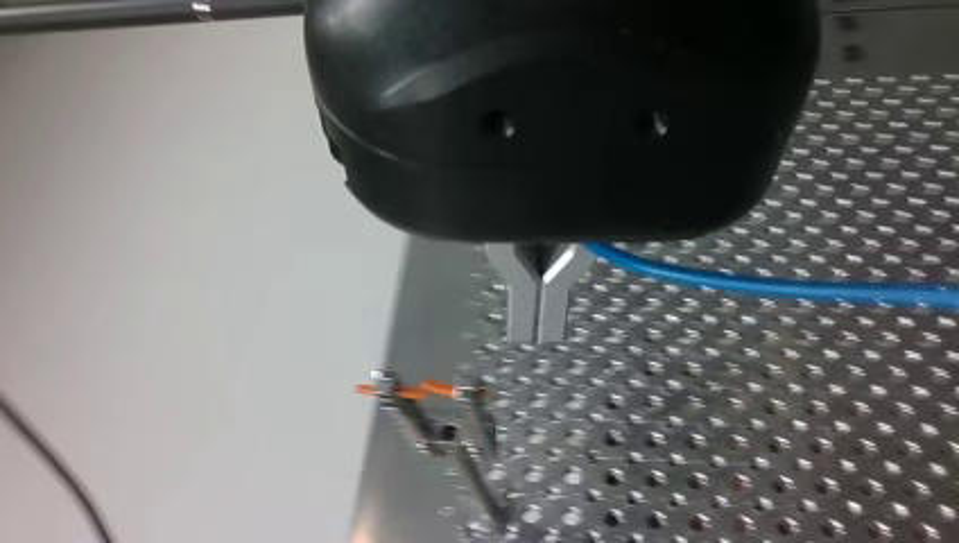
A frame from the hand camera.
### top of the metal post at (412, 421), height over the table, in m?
0.162 m.

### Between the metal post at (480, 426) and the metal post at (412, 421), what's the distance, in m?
0.023 m.

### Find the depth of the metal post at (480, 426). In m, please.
0.224 m.

